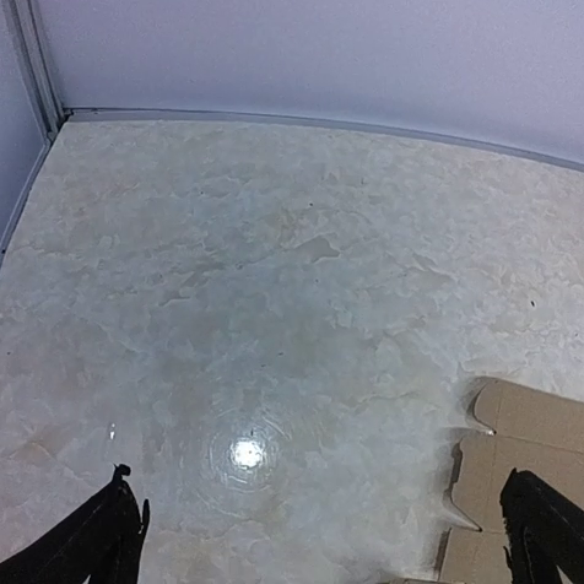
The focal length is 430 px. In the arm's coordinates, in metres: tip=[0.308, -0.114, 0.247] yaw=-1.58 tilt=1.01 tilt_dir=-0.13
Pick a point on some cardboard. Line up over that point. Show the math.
Cardboard: pixel (574, 443)
Spot straight below the gripper: (264, 519)
Offset right in the image ≈ 0.301 m
Offset up in the image ≈ 0.045 m
Image right, in the arm's axes = (cos(yaw), sin(yaw)) = (cos(-1.58), sin(-1.58)) = (-0.009, -1.000)
Image up, in the arm's axes = (-sin(yaw), cos(yaw)) = (1.000, -0.009)
Move = offset right × image right + offset up × image up = 0.301 × (-0.009, -1.000) + 0.045 × (1.000, -0.009) = (0.042, -0.301) m
Goal = tip + move = (0.308, -0.114) + (0.042, -0.301) = (0.350, -0.415) m
Distance to move = √(0.042² + (-0.301)²) = 0.304 m
Lined up before moving (within 0.02 m)? 0.304 ≥ 0.02, so no
